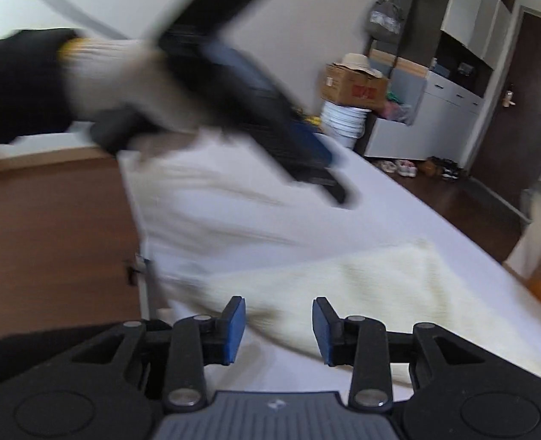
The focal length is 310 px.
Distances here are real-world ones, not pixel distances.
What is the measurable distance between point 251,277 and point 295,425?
0.698 feet

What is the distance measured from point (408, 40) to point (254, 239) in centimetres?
242.8

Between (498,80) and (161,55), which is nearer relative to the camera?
(161,55)

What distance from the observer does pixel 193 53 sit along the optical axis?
14.7 centimetres

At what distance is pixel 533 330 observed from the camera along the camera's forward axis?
267mm

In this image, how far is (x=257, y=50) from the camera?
166.2 centimetres

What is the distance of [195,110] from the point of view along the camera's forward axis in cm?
17.2

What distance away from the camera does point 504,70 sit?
2.254 m

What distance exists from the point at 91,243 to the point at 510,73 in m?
3.695

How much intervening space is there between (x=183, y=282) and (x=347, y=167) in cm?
35.9

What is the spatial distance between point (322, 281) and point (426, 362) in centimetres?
20.8

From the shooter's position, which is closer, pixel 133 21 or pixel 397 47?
pixel 133 21

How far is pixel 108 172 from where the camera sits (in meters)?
1.573

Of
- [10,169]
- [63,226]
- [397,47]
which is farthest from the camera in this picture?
[397,47]

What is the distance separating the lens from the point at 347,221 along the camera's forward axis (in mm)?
369

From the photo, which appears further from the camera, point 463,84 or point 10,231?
point 463,84

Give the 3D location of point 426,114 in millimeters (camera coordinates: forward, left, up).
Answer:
(2193, -1218, 838)

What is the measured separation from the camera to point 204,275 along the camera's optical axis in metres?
0.250

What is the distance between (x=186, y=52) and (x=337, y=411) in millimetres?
167

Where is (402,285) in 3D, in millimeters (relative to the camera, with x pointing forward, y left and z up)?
(290, -130, -64)

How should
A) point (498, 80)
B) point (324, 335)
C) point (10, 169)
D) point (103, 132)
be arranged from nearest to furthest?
1. point (324, 335)
2. point (103, 132)
3. point (10, 169)
4. point (498, 80)

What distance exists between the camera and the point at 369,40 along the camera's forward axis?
194.2 centimetres

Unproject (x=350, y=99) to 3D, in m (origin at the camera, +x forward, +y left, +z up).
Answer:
(1.862, -0.497, 0.764)
